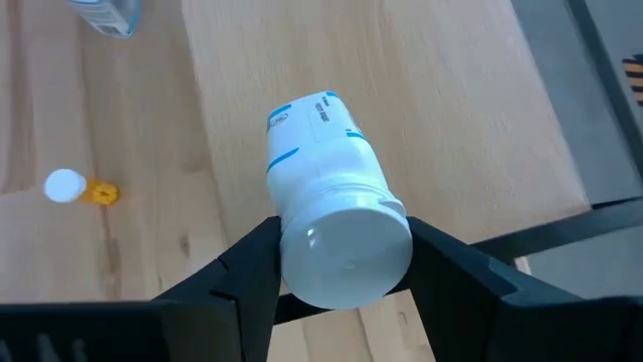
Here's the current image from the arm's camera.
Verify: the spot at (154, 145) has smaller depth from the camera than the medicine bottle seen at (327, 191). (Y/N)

N

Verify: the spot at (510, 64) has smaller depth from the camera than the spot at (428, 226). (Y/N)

N

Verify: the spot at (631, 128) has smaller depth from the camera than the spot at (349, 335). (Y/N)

N

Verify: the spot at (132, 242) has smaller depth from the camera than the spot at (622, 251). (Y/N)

Y

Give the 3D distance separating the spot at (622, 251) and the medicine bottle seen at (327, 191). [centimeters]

155cm

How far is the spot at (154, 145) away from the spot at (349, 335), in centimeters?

26cm

